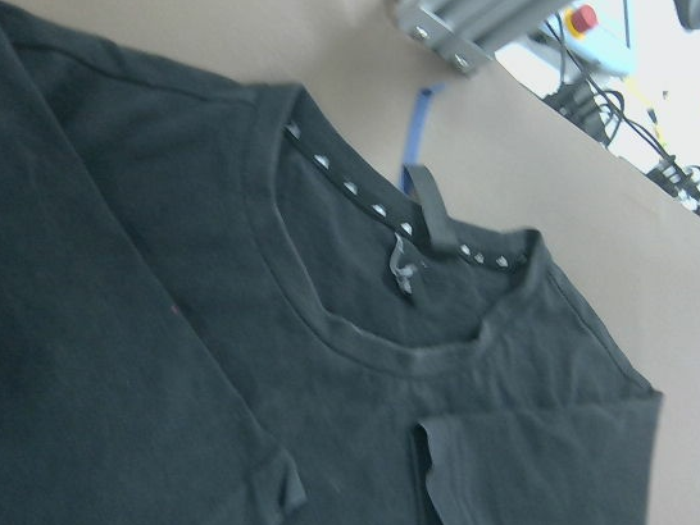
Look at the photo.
| measured depth of point (271,129) (inches) | 11.4 |
| Euclidean point (60,502)–point (330,206) (inches) | 6.8 |
| farther object (point (536,307) | point (595,201)) | point (595,201) |
| distance camera to point (330,206) (inches) | 12.0 |
